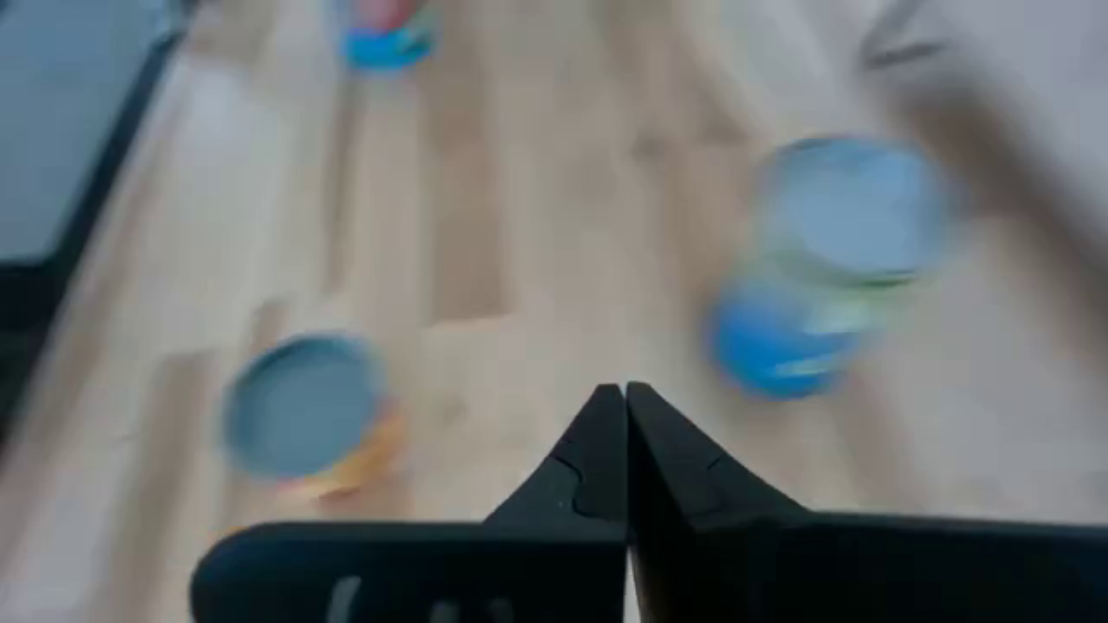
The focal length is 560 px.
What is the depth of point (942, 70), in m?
0.41
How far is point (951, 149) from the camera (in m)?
0.36
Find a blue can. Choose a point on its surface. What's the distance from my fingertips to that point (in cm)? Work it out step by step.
Where the fingertips would meet: at (616, 410), depth: about 10.9 cm
Blue can: at (852, 201), depth: about 20.1 cm
Forward = object depth - fingertip depth = 20.1 - 10.9 = 9.2 cm
Right of the fingertips: about 9.4 cm
Down from the fingertips: about -5.9 cm
Total distance = sqrt(forward^2 + right^2 + down^2) = sqrt(9.2^2 + 9.4^2 + (-5.9)^2) = 14.4 cm
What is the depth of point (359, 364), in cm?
23.8
